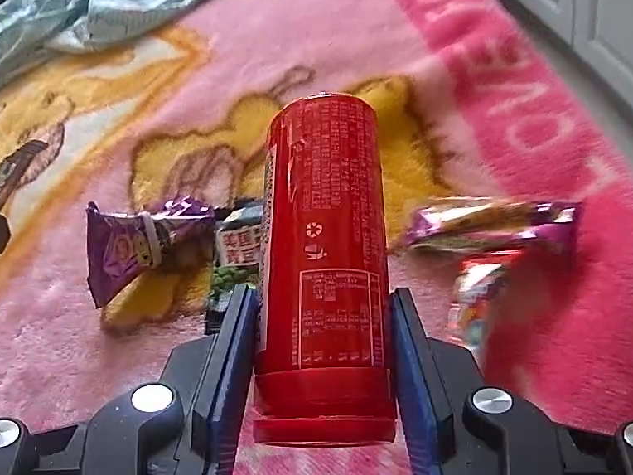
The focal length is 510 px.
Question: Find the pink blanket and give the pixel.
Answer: (x=490, y=98)

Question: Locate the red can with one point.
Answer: (x=321, y=245)

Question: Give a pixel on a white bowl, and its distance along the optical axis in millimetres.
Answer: The camera can't see the white bowl from here.

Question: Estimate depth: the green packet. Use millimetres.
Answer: That's 245 mm.

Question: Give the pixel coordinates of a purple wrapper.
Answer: (x=134, y=245)

